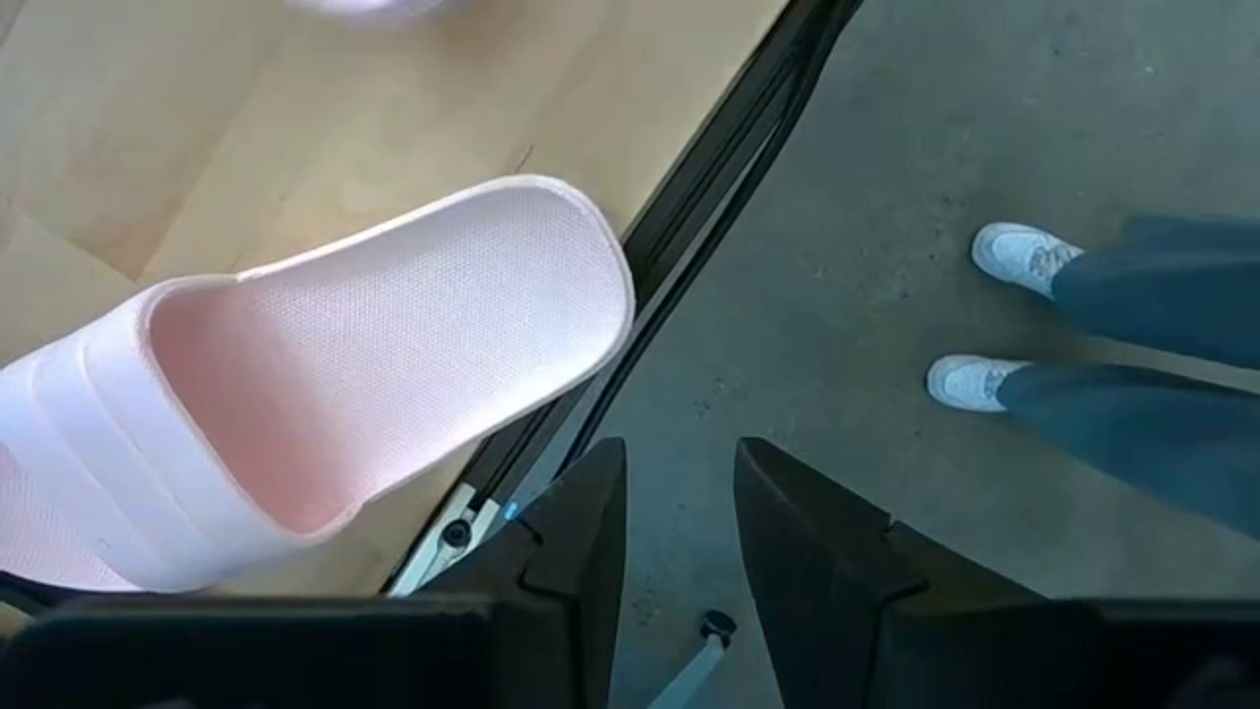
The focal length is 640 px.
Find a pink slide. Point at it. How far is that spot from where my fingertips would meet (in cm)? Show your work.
Where the fingertips would meet: pixel (694, 471), depth ≈ 11.0 cm
Pink slide: pixel (268, 390), depth ≈ 22.6 cm
Ahead = object depth − fingertip depth = 22.6 − 11.0 = 11.6 cm
Right of the fingertips ≈ -14.1 cm
Down from the fingertips ≈ -0.8 cm
Total distance = √(ahead² + right² + down²) = √(11.6² + (-14.1)² + (-0.8)²) = 18.3 cm
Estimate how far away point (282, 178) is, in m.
0.248
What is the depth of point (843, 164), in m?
1.076
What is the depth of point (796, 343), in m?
1.115
